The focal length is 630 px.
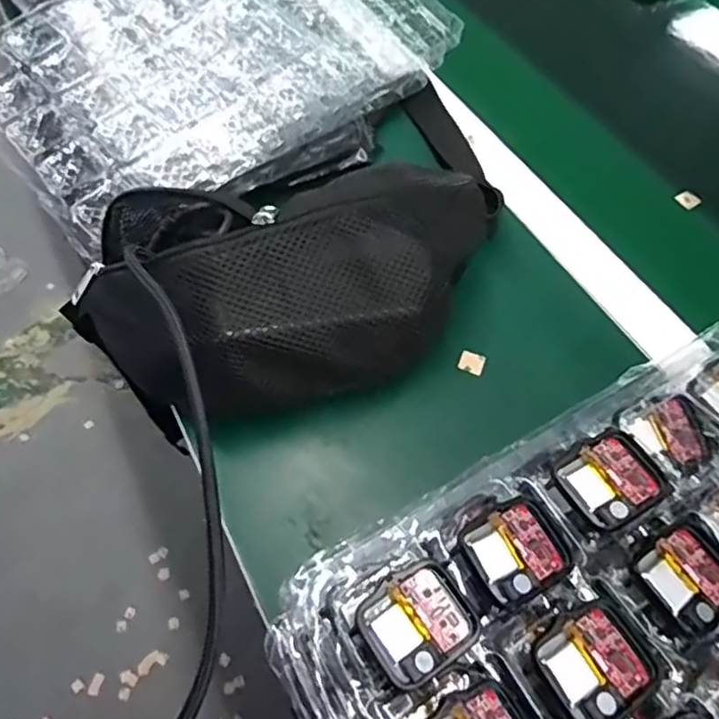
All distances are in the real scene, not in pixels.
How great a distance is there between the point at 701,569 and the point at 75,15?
0.63m

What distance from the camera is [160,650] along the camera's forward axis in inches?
38.92

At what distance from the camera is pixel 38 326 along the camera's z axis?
4.144ft

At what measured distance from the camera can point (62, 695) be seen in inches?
37.49

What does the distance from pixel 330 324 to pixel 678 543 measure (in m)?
0.20

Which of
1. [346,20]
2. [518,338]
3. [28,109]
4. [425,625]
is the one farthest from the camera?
[346,20]

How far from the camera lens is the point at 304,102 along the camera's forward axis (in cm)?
50.9

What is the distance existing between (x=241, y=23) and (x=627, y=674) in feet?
1.77

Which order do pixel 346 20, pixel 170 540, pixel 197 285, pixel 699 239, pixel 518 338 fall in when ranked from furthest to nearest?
pixel 699 239, pixel 170 540, pixel 346 20, pixel 518 338, pixel 197 285

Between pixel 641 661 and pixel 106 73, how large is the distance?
0.55 metres

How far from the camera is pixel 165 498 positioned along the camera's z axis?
3.652 ft

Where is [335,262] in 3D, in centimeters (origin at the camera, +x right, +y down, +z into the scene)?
(-1.4, -5.7, 36.6)

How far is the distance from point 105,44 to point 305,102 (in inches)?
7.48

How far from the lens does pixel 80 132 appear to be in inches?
18.87

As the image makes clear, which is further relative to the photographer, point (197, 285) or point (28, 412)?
point (28, 412)

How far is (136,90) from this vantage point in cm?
49.9

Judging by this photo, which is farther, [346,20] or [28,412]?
[28,412]

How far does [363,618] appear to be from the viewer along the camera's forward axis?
260 mm

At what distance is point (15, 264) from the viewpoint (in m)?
1.35

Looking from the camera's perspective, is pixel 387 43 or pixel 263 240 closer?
pixel 263 240

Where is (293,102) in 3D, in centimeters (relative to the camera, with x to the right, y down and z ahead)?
(-5.4, -20.9, 50.6)

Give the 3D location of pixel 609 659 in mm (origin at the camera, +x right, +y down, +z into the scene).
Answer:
(97, 117, 254)
